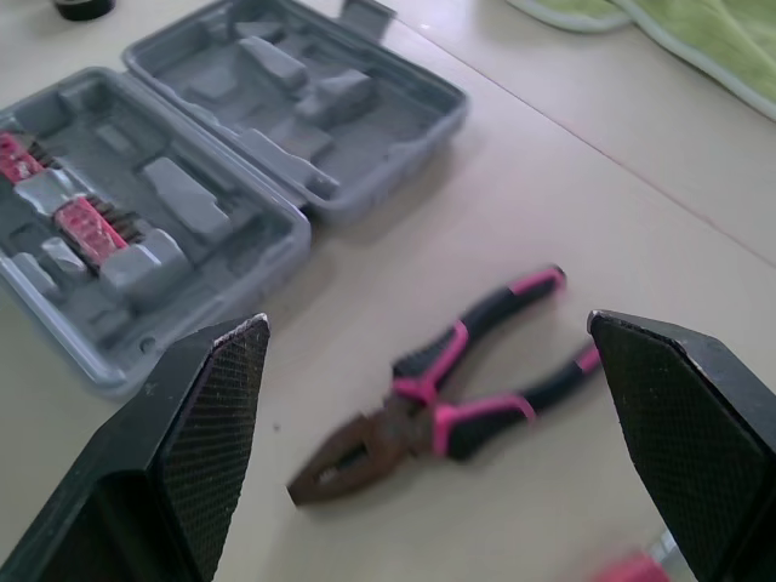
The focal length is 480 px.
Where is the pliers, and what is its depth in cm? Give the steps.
Pixel: (414, 424)
Opposite edges: (406, 355), (474, 453)
Apparent size = sqrt((474 - 406)**2 + (453 - 355)**2) = 119 px
Real size ~ 4.7 cm
Depth = focal length * real size / apparent size = 480 * 4.7 / 119 = 19.0 cm
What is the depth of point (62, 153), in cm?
27.0
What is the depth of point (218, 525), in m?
0.07
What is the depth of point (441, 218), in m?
0.25
